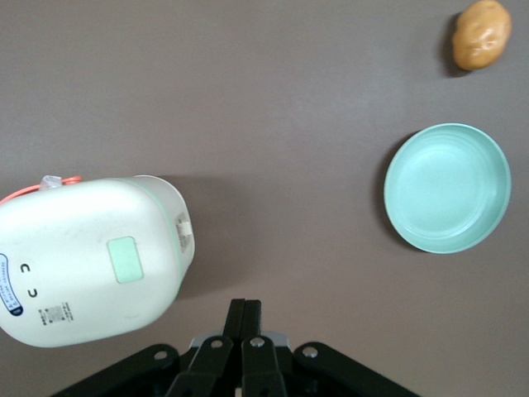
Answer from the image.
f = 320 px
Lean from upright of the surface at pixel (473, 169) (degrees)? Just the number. 82
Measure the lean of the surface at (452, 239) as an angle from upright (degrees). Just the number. 70
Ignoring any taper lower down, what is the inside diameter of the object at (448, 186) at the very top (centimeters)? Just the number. 19
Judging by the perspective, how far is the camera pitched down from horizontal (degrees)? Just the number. 82
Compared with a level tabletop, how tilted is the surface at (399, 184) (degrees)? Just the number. 19
